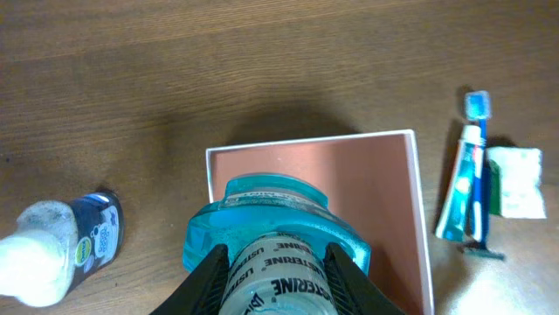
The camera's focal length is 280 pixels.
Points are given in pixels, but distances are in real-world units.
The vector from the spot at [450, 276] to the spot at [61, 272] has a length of 419 mm.
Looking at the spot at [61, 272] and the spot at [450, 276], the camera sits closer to the spot at [61, 272].
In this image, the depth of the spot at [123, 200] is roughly 321 mm.
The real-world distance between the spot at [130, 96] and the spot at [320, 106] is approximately 224 mm.
